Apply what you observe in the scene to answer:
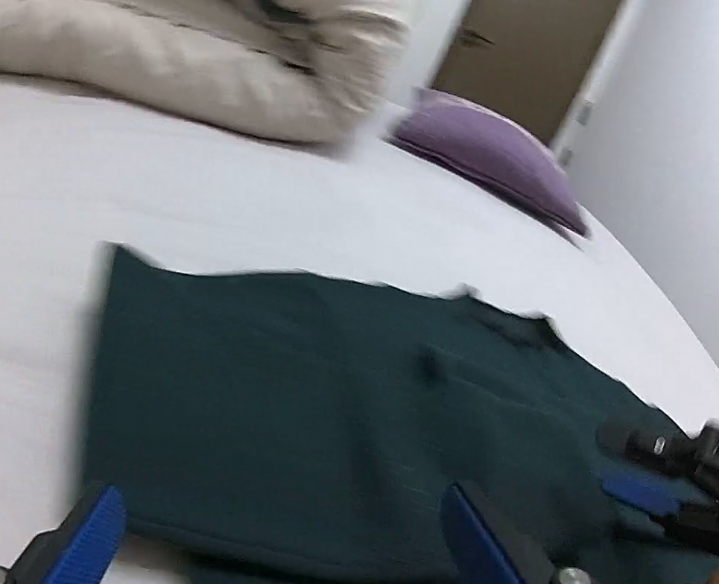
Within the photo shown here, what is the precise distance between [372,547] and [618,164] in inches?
101.38

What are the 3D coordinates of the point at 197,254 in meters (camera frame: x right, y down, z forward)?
(-0.111, -0.028, 0.300)

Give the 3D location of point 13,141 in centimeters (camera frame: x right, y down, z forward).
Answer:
(-32.6, -16.3, 33.5)

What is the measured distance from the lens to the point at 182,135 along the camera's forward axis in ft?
1.55

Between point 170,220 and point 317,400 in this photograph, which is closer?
point 317,400

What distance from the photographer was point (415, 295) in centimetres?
36.4

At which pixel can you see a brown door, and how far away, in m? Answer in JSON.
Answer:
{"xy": [541, 14], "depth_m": 2.192}

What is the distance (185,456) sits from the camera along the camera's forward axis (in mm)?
166

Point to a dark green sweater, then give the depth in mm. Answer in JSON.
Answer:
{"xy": [319, 424], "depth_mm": 213}

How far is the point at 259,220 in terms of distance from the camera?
374 millimetres

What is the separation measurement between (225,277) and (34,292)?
119 mm

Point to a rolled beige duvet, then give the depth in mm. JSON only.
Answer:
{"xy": [162, 14], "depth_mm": 491}

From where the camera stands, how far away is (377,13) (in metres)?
0.47

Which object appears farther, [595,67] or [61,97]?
[595,67]

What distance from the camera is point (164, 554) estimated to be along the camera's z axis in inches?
5.43

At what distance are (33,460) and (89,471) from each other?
30mm

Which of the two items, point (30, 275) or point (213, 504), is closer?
point (213, 504)

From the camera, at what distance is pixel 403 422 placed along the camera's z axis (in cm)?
23.9

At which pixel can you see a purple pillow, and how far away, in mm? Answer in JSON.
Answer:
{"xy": [490, 162], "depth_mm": 798}

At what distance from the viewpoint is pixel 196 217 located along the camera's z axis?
0.34m

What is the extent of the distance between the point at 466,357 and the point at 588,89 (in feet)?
9.39
